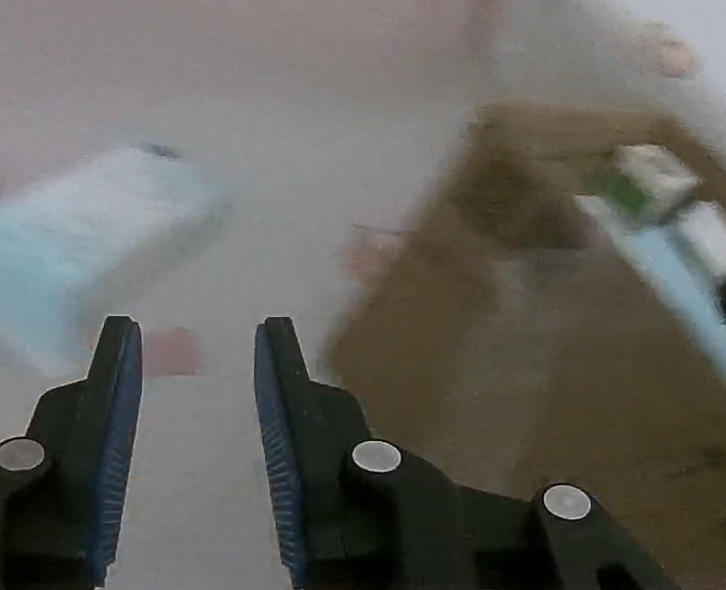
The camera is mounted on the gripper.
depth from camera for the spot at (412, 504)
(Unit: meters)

0.078 m or so.

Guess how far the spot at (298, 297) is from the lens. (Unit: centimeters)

It's roughly 41.6 cm from the lens.

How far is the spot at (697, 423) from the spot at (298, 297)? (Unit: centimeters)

Close to 26.3 cm.

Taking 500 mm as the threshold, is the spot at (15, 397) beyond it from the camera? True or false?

False

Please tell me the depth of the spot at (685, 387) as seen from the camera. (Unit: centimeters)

The spot at (685, 387) sits about 24.1 cm away.

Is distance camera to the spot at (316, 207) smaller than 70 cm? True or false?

True

